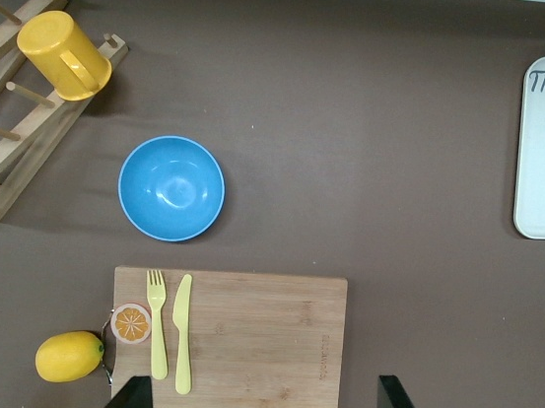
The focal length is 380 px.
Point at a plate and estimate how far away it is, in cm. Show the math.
Position in the image: (171, 185)
Endpoints: (118, 188), (224, 188)
Size in pixels = 224 - 118 = 106 px
Physical size: about 13.3 cm
Depth = focal length * physical size / size in pixels = 380 * 13.3 / 106 = 47.7 cm
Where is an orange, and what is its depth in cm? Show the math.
Position in the image: (130, 323)
Endpoints: (110, 323), (151, 323)
Size in pixels = 151 - 110 = 41 px
Physical size: about 5.7 cm
Depth = focal length * physical size / size in pixels = 380 * 5.7 / 41 = 52.8 cm
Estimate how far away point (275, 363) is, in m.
0.552
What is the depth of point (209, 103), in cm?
53.3
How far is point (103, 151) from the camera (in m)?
0.529
